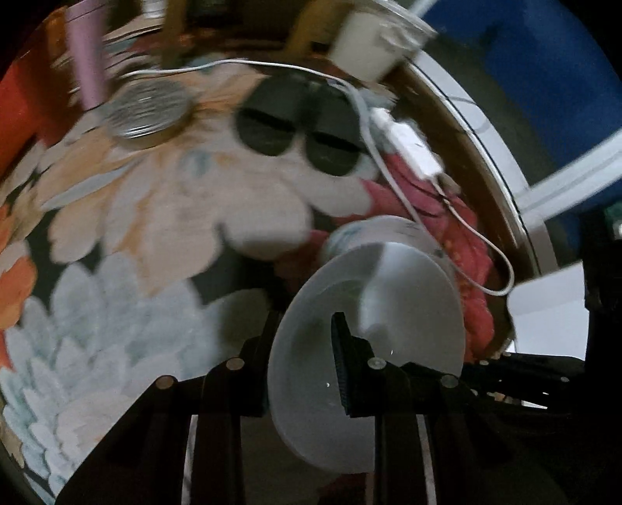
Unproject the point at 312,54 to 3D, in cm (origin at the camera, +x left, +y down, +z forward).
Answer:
(-0.6, -52.8, 45.2)

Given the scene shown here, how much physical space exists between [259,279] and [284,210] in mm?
92

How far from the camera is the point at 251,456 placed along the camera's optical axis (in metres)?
0.183

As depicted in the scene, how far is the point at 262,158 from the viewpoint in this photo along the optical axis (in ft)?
0.987

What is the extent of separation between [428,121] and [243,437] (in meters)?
0.761

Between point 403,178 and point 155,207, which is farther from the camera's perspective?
point 403,178

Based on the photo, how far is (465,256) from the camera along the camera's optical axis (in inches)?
16.56

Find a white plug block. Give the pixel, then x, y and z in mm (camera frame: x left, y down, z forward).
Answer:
(408, 147), at (-196, -221, 410)

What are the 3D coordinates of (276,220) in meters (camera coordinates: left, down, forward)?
(0.039, -0.046, 0.281)

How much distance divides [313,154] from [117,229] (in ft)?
0.883

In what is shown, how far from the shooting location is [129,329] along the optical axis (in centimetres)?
18.1

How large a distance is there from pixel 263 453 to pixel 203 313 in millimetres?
167

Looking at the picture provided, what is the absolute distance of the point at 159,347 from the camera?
0.621ft

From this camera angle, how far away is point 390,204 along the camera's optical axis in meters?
0.368

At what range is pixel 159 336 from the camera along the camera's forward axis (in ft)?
0.633

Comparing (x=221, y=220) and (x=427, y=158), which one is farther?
(x=427, y=158)

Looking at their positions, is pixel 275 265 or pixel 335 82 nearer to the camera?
pixel 275 265

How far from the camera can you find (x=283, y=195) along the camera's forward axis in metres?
0.296
